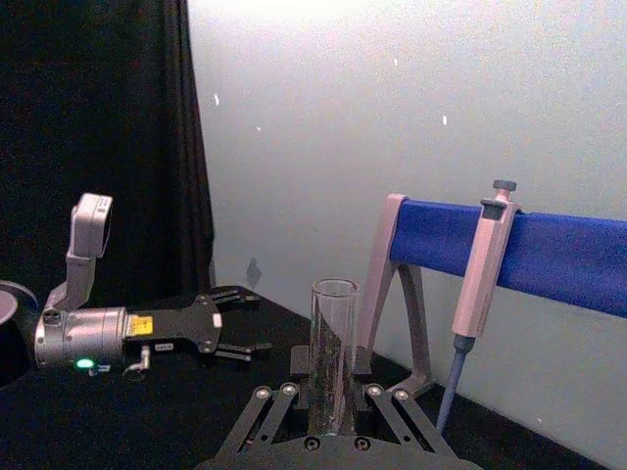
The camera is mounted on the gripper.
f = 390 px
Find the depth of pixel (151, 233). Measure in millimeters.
Looks like 994 mm.
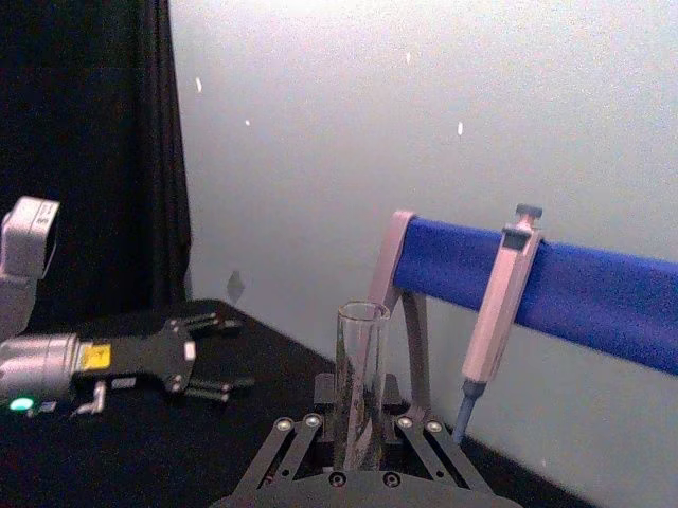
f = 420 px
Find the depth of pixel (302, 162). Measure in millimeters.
Looks like 666 mm.
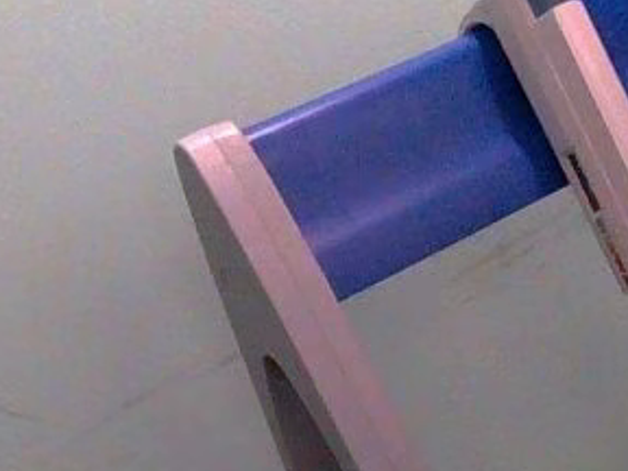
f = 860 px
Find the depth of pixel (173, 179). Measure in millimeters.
Looks like 366 mm.
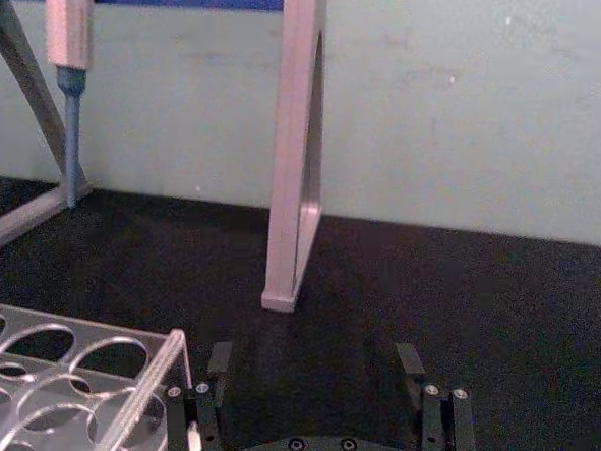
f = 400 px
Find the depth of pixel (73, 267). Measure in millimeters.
Looks like 340 mm.
